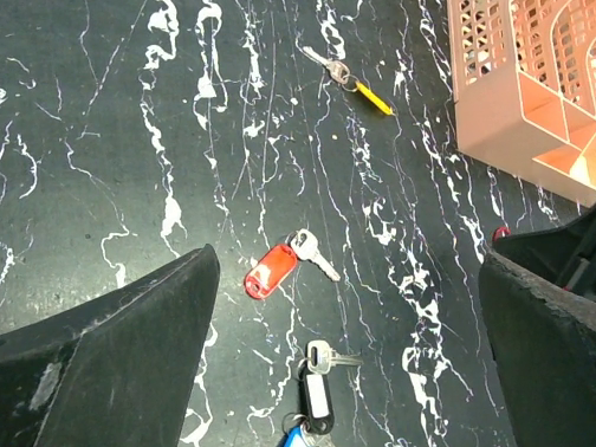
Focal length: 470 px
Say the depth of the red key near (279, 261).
Approximately 35.3 cm
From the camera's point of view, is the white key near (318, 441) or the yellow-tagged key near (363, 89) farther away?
The yellow-tagged key
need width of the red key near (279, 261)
Approximately 2.2 cm
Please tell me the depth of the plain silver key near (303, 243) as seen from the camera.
Approximately 37.3 cm
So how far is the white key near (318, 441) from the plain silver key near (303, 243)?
Approximately 14.6 cm
